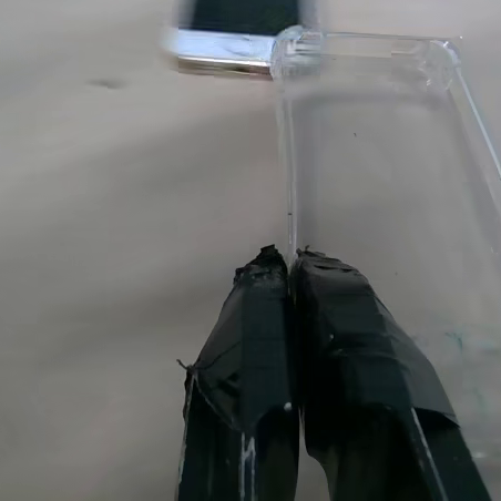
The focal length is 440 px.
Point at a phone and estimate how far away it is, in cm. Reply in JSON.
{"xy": [235, 12], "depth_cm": 17.5}
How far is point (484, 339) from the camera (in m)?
0.12
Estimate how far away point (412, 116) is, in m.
0.15
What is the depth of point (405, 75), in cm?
16.4
